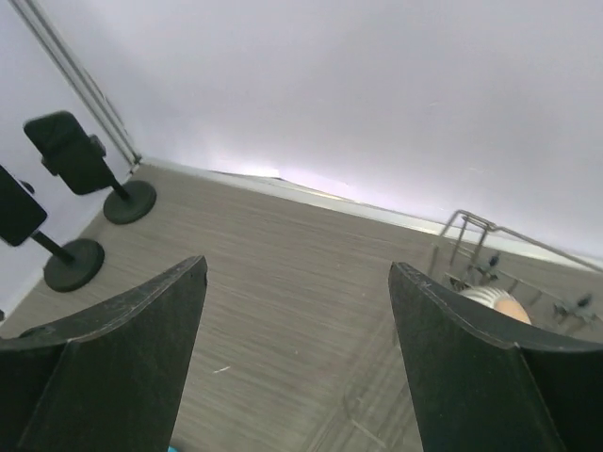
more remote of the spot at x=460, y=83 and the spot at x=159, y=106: the spot at x=159, y=106
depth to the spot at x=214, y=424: 19.6 inches
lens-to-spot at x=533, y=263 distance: 22.2 inches
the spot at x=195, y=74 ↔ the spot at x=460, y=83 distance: 16.8 inches
